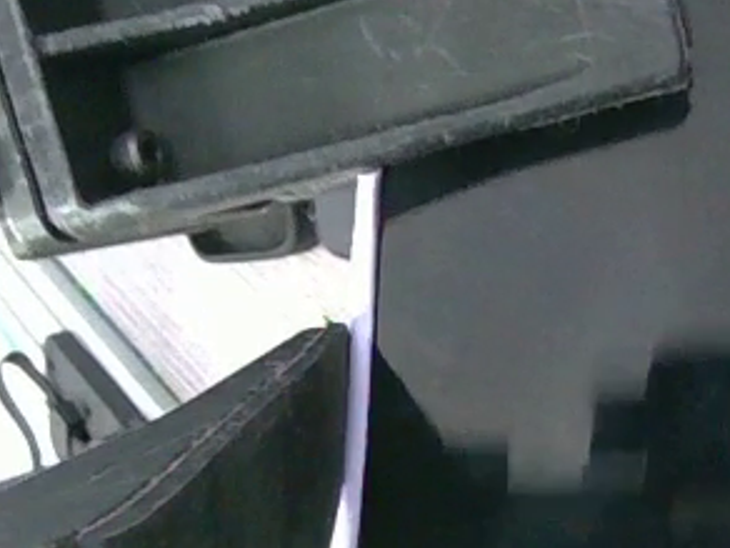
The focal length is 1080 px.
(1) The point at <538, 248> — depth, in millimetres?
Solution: Its depth is about 146 millimetres.
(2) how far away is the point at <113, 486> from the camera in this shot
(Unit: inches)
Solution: About 4 inches.
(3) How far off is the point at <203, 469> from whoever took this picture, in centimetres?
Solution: Maybe 10 centimetres.
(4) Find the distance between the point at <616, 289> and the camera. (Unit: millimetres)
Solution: Depth: 142 millimetres.
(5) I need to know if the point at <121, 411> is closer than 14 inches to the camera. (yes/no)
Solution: no
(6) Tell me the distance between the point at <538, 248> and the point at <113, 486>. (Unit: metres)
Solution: About 0.07 metres.
